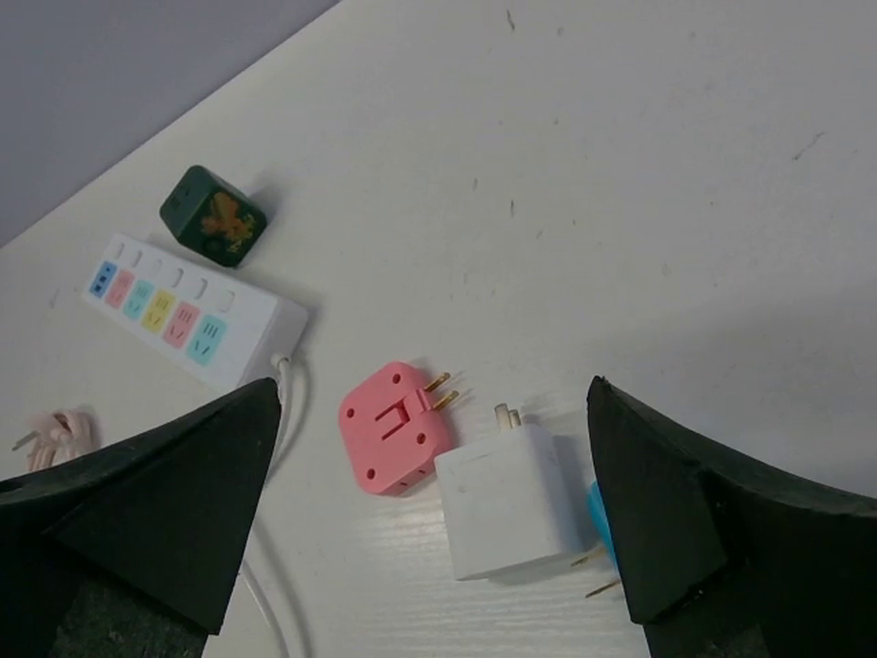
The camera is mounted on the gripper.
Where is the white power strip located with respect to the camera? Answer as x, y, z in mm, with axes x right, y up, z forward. (-164, -2, 385)
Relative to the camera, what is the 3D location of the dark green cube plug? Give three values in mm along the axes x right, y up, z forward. (-187, 88, 416)
